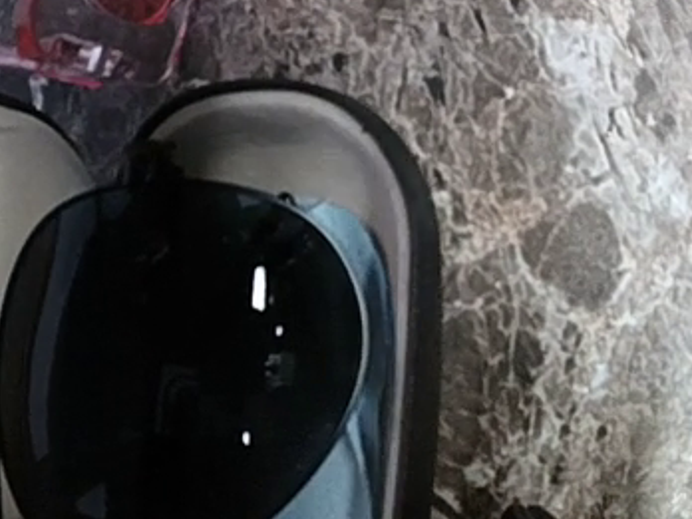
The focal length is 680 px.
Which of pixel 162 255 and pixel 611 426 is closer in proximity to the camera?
pixel 162 255

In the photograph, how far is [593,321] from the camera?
0.108 m

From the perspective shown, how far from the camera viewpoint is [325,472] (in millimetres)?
86

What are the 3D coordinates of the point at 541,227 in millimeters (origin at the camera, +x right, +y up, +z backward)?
(32, 5, -109)

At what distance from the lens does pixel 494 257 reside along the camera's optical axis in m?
0.111

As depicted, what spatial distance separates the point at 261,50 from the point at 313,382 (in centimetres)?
6.1

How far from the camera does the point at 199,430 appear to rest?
0.087 m

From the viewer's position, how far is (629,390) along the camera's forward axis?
4.24 inches

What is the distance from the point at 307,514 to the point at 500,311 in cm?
4.6

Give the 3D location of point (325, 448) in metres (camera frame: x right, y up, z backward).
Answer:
(-0.002, -0.024, -0.086)

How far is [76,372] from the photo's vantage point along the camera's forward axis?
8.6 cm

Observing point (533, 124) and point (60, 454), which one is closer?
point (60, 454)

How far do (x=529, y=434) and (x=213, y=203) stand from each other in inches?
2.60

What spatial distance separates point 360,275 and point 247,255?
0.015 m

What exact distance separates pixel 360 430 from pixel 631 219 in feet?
0.182

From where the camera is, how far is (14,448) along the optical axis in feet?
0.277

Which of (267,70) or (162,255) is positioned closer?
(162,255)

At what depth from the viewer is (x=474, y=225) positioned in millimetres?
111

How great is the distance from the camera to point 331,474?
0.283 ft

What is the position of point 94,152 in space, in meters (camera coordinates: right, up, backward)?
(-0.049, 0.021, -0.126)
